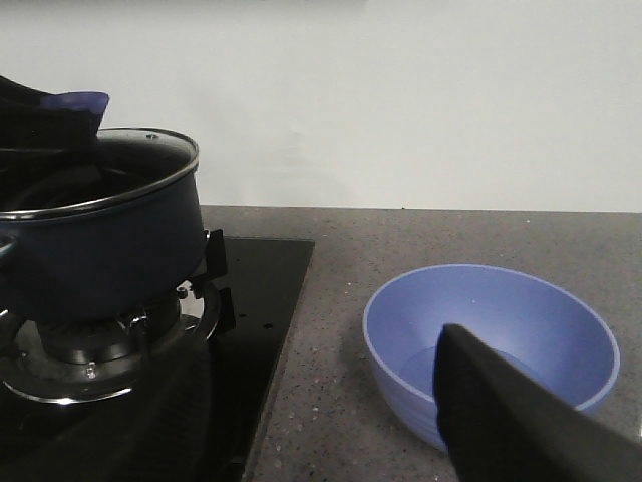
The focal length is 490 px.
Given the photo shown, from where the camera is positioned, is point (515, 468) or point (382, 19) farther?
point (382, 19)

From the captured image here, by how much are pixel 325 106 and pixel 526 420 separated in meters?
0.542

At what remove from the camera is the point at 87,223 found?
0.305m

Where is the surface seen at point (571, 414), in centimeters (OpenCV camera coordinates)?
(3.8, 2.8, 7.6)

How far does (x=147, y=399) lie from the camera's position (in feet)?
0.273

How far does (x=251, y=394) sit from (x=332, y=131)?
0.349 metres

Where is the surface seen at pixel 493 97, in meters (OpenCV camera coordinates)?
(0.193, -0.152, 0.567)

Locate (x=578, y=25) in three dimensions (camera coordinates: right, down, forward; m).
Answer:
(0.268, -0.217, 0.525)

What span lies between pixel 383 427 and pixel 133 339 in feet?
0.633

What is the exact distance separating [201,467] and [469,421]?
0.839 feet

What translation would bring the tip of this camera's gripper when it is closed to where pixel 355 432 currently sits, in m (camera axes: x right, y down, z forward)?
(0.020, 0.101, 0.209)

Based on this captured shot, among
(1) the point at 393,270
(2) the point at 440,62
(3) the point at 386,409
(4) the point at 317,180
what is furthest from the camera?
(4) the point at 317,180

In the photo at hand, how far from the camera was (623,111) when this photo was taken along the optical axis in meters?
0.563

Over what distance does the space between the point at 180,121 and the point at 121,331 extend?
12.74 inches

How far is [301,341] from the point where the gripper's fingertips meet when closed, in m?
0.301

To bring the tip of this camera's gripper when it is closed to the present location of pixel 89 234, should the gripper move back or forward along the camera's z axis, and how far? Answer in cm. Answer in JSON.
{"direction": "forward", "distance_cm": 19.2}

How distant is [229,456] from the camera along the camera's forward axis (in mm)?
308

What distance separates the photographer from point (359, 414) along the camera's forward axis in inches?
13.38

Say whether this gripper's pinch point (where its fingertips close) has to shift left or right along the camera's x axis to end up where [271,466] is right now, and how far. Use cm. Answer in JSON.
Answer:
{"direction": "left", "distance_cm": 3.4}

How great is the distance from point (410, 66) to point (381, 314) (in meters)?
0.324

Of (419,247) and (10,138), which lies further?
(419,247)

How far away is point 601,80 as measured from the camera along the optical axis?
54.9 cm

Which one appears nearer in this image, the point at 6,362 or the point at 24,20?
the point at 6,362

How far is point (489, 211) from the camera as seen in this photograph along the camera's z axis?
612mm

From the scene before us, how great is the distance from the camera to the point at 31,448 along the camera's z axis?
319mm

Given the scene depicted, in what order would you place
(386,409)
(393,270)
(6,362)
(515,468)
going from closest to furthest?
1. (515,468)
2. (386,409)
3. (6,362)
4. (393,270)

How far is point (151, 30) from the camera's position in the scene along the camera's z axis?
1.842 feet
